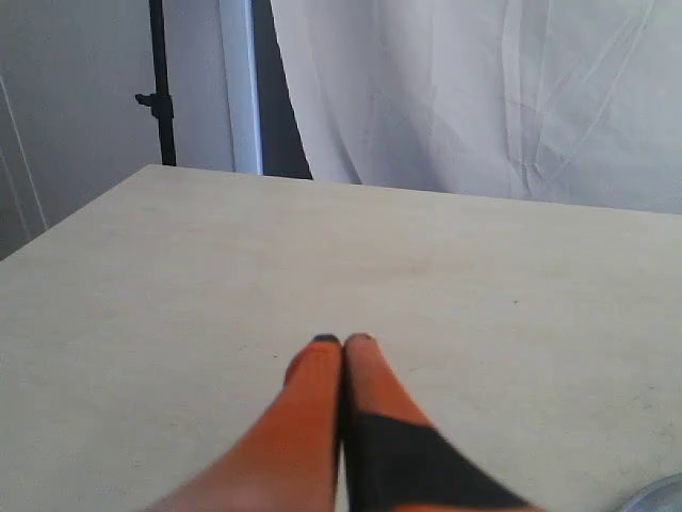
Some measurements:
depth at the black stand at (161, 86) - 77 centimeters
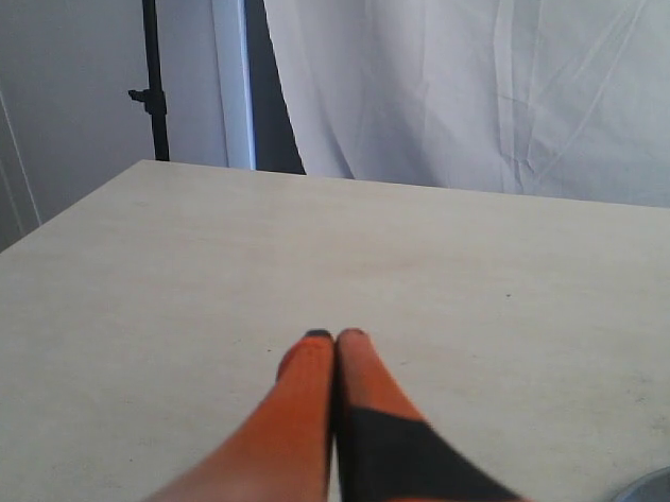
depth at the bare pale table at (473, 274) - 50 centimeters
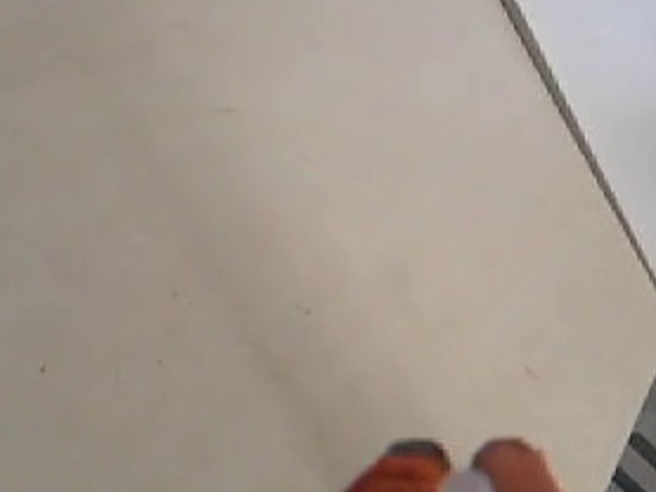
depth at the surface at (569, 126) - 83 centimeters
